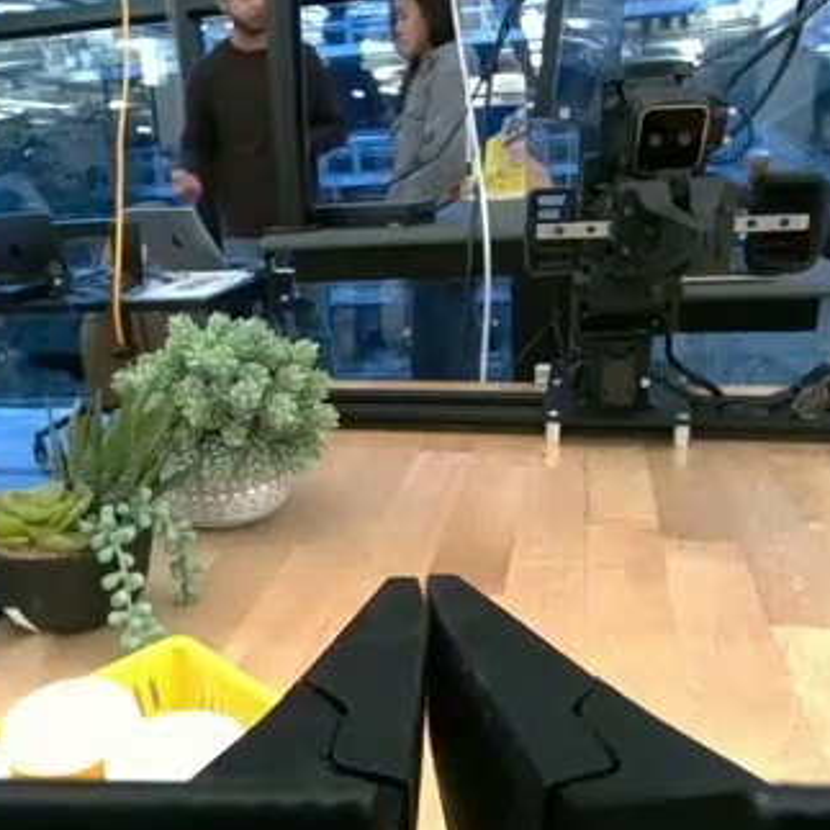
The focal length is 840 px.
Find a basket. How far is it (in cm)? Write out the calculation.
Position in the image: (173, 674)
Edges: (102, 668), (268, 689)
Apparent size = √((268 - 102)² + (689 - 668)²) = 167 px
True size ≈ 6.5 cm
Depth = focal length · true size / apparent size = 840 · 6.5 / 167 = 32.7 cm
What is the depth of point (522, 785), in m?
0.068
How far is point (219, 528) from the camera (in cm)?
58.4
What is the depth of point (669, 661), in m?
0.412
